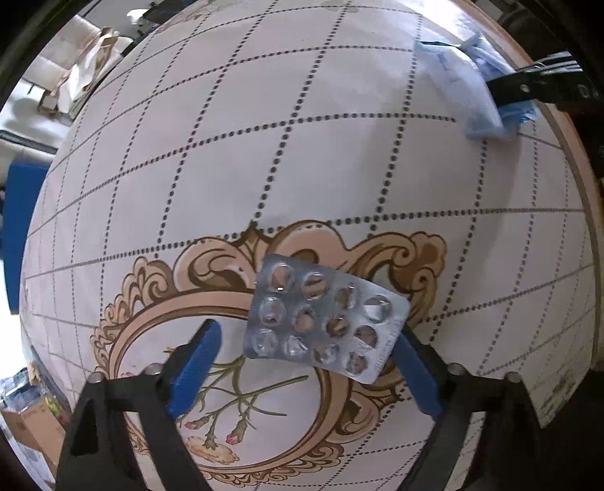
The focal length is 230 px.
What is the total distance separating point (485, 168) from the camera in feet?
0.387

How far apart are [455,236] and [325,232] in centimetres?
8.6

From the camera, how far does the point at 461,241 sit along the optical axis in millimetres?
125

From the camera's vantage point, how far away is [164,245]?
145 millimetres

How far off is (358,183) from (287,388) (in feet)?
0.477

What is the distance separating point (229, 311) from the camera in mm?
144

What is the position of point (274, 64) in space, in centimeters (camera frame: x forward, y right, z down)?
(12.4, -2.0, -13.8)

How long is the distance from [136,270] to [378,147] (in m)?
0.196

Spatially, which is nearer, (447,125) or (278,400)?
(447,125)

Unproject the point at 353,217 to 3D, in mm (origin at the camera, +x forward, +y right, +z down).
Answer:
(131, 30, -22)

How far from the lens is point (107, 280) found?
154 mm

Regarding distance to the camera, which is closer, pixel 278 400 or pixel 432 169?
pixel 432 169

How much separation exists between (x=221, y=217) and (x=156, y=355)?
0.414ft

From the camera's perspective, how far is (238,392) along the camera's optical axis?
15.0cm

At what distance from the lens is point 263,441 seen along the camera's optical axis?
154mm

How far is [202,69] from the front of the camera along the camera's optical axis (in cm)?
12.8
